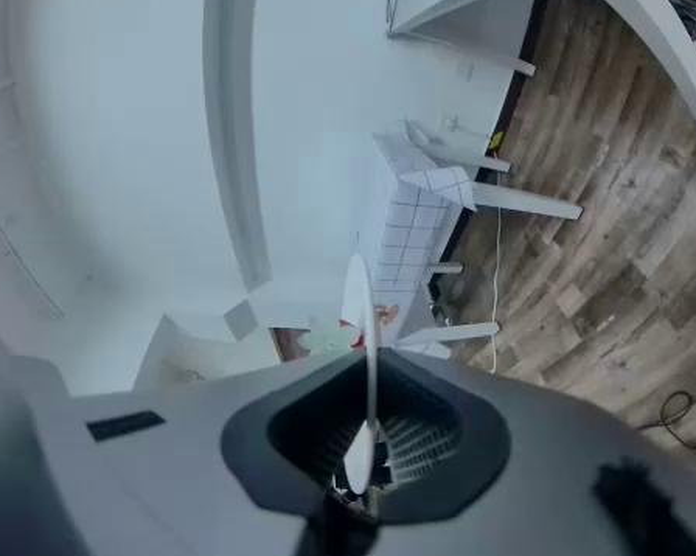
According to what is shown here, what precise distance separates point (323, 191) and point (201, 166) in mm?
618

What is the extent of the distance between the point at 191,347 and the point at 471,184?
120.37 inches

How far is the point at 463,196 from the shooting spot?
0.476 meters

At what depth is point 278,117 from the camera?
2.920 ft

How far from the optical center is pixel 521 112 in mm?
780

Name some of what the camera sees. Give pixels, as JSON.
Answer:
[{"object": "plate", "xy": [358, 288]}]

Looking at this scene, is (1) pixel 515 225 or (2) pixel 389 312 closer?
(2) pixel 389 312

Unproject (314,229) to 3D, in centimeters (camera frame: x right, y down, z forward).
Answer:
(-20.2, -28.6, 137.1)

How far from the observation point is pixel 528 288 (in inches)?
35.12

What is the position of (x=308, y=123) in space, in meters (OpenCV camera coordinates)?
(-0.196, -0.690, 0.916)

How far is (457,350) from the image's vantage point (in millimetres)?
1510

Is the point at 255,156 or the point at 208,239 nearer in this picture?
the point at 255,156

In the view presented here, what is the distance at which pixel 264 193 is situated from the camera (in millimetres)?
1185

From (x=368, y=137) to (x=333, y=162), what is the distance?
216 mm

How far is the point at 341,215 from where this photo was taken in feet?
4.268

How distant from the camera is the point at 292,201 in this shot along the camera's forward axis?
1225 millimetres

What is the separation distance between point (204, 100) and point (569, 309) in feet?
5.418
